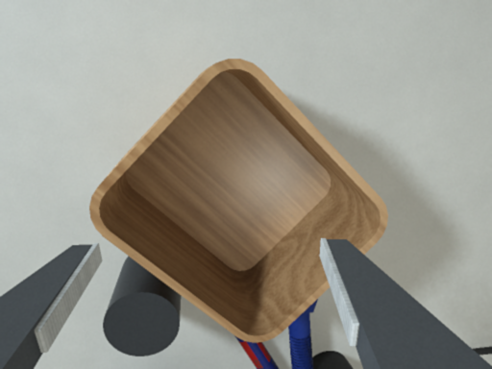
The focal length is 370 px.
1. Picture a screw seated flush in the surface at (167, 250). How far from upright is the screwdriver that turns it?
~90°
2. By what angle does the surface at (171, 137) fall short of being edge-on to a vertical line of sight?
~90°
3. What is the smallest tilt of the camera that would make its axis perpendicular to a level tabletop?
~18°
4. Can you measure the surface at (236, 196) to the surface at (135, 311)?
~4.4 in
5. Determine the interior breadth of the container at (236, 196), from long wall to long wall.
~4.5 in
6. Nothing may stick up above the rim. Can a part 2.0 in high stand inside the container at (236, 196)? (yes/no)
Yes
